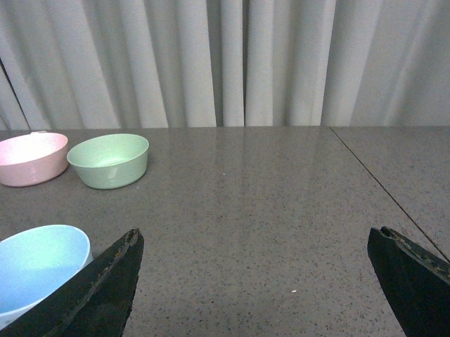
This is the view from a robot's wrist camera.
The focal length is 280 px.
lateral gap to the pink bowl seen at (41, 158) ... 28 centimeters to the left.
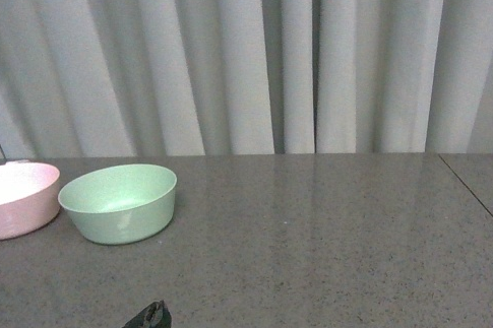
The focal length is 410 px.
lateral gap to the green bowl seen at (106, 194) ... 22 centimeters to the left.
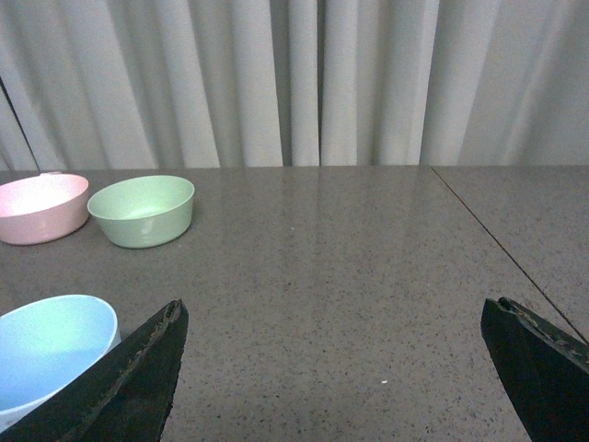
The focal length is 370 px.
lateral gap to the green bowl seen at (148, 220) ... 16 centimeters to the left.
